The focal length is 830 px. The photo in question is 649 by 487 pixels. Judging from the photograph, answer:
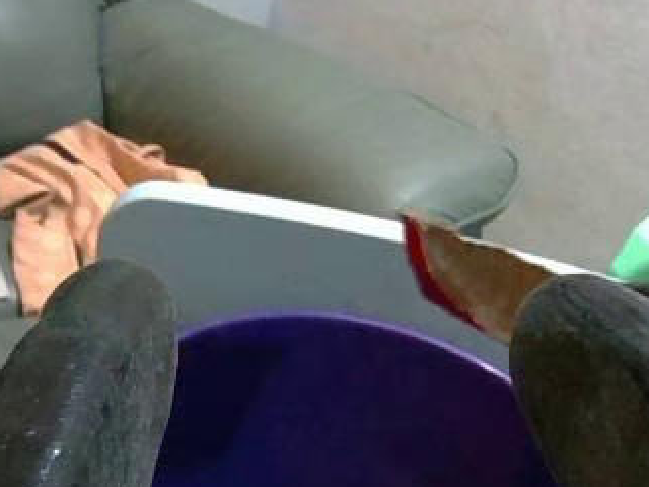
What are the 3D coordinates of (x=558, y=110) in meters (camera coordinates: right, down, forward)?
(0.317, -0.180, 1.127)

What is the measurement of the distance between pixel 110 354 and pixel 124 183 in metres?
0.802

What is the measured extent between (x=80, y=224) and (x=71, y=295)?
0.727 metres

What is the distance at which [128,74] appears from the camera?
0.973 meters

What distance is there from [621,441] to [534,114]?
1.125 meters

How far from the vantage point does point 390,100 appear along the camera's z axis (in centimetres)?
90.1

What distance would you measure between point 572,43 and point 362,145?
43.3 centimetres

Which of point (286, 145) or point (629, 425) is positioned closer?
point (629, 425)

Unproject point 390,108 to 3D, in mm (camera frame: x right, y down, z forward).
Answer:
(71, -145, 887)

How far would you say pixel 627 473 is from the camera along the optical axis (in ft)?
0.253

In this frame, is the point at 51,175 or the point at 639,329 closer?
the point at 639,329

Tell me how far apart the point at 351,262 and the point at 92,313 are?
0.410 m

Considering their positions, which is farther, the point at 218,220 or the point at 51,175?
the point at 51,175

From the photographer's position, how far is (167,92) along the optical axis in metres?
0.934

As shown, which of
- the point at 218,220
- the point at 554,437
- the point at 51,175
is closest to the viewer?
the point at 554,437

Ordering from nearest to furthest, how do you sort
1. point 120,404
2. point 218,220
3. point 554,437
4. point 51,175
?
point 120,404 < point 554,437 < point 218,220 < point 51,175

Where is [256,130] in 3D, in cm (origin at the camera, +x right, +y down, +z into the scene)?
(-7.1, -11.8, 86.4)

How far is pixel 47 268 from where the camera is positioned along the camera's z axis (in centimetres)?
73.2

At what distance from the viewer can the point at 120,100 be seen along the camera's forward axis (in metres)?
0.974

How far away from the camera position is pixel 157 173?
2.766 ft

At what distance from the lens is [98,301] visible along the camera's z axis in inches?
3.28

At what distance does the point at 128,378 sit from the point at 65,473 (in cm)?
1.5

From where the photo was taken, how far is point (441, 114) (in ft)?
2.955
